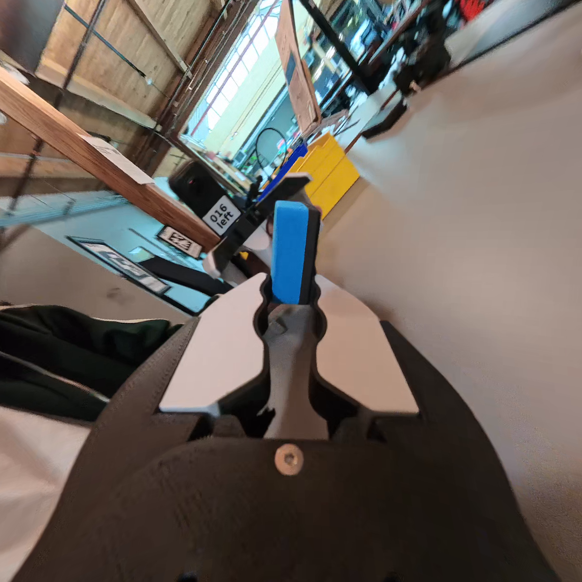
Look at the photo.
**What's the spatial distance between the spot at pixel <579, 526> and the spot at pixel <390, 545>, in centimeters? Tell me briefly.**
It comes to 9.5 centimeters.

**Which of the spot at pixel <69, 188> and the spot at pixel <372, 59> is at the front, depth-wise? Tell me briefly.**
It looks like the spot at pixel <372, 59> is nearer.

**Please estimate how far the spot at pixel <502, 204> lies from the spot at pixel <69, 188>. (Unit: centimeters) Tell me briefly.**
590.0 centimeters or so.

